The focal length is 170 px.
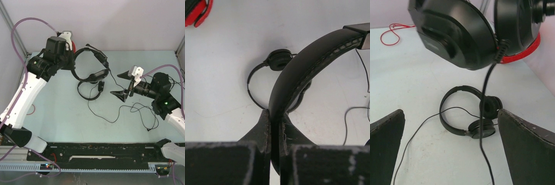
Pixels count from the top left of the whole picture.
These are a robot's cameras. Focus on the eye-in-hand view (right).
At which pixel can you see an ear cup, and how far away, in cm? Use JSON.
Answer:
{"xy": [456, 35], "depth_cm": 13.8}

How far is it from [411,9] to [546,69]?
1.996 ft

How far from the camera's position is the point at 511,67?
681 millimetres

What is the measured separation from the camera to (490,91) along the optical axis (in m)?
0.581

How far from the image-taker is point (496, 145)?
46.6 centimetres

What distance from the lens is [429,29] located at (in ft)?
0.502

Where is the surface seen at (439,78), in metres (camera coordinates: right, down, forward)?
(-0.079, -0.049, 0.565)

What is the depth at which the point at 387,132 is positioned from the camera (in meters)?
0.106

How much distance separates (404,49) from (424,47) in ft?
0.253

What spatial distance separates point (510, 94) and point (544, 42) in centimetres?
23.6

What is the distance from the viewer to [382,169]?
0.100m

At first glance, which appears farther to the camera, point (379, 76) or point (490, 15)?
point (490, 15)

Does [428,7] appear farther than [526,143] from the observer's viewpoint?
Yes

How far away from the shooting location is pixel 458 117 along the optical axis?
493 mm

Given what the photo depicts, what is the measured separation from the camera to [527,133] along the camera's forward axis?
0.304 feet

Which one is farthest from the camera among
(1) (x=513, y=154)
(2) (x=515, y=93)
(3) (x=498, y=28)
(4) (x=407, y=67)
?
(2) (x=515, y=93)

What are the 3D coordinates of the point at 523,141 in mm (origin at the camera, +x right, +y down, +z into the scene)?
(35, 28, 97)

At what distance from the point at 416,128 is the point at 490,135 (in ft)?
0.670
